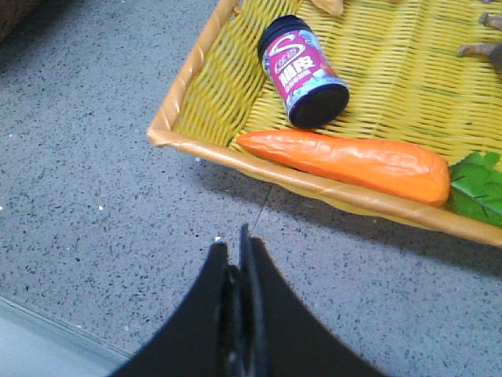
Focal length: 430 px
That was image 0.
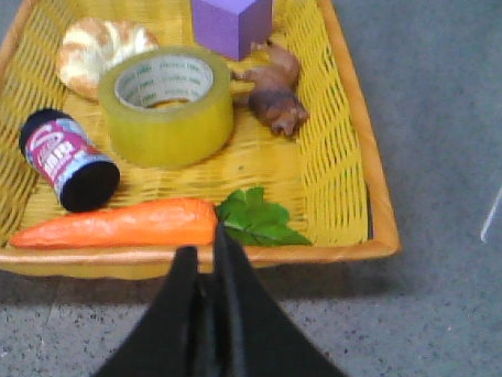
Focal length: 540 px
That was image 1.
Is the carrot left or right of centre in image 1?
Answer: Left
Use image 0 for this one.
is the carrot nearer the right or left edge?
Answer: Right
